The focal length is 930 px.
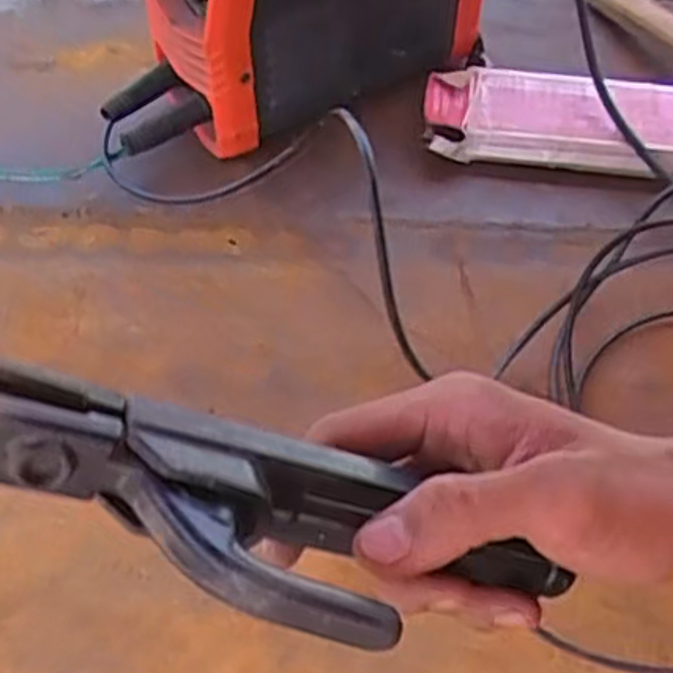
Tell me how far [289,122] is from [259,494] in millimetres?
490

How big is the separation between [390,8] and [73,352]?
33.5 cm

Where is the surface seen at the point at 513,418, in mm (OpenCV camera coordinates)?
(54, 25, 283)

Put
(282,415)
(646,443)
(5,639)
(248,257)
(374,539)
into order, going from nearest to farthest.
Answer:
(374,539)
(646,443)
(5,639)
(282,415)
(248,257)

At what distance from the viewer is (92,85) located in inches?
30.08

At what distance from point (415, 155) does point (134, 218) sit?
21.9 centimetres

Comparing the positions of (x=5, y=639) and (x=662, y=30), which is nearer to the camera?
(x=5, y=639)

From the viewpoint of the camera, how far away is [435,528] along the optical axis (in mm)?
254

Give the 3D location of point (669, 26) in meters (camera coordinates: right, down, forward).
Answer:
(0.279, -0.261, 0.769)

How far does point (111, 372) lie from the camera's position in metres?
0.60

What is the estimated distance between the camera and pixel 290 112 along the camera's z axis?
686 mm

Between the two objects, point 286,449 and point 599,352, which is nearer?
point 286,449

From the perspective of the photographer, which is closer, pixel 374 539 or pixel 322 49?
pixel 374 539

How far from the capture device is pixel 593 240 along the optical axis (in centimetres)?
66.3

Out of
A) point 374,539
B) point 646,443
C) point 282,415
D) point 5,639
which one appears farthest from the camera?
point 282,415

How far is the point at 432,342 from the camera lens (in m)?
0.61

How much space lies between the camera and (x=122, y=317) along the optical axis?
0.61 meters

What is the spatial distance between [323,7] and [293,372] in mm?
263

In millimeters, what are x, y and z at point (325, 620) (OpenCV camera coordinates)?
(-3, 70, 232)

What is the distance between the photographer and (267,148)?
0.70 m

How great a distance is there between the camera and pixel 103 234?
65.1 centimetres

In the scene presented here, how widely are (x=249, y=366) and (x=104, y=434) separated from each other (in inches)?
14.31

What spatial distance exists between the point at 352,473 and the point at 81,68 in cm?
61.1
